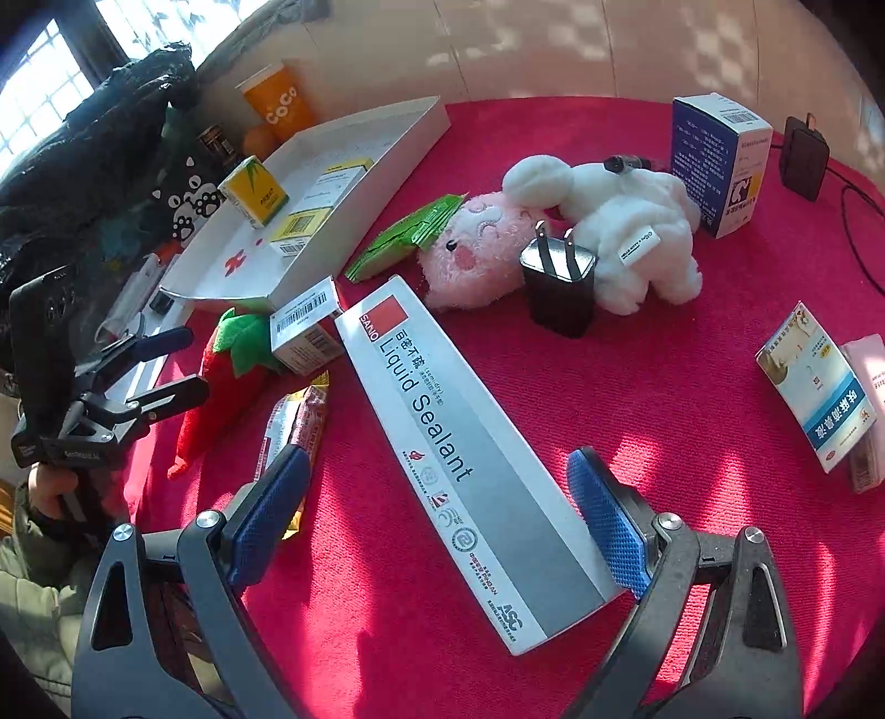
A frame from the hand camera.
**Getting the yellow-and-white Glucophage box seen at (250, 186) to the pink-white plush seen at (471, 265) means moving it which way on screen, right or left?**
right

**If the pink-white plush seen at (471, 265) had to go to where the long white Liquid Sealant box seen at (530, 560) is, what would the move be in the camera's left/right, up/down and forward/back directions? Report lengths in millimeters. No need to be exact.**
13 millimeters right / 105 millimeters down / 63 millimeters back

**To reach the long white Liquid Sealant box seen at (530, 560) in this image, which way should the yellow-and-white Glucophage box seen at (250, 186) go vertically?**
down

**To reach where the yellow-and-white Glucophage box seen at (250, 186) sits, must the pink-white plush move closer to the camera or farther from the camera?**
farther

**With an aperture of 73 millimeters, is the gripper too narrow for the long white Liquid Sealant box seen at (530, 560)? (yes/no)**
no

